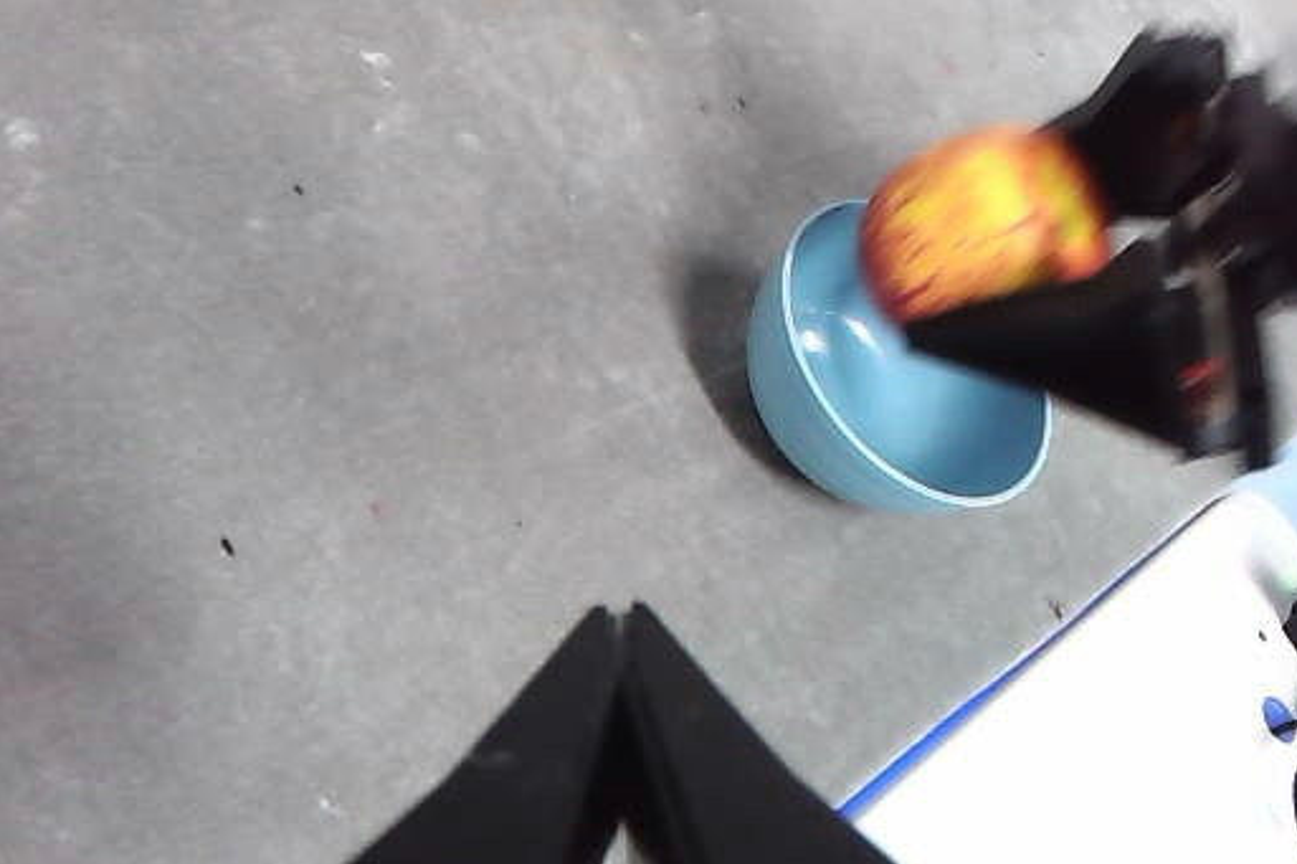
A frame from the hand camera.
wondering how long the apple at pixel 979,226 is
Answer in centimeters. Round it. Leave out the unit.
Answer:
7
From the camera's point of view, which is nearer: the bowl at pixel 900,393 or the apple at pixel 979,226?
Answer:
apple
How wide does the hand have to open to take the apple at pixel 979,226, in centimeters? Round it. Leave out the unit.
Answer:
5
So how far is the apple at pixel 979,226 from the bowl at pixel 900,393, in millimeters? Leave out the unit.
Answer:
148
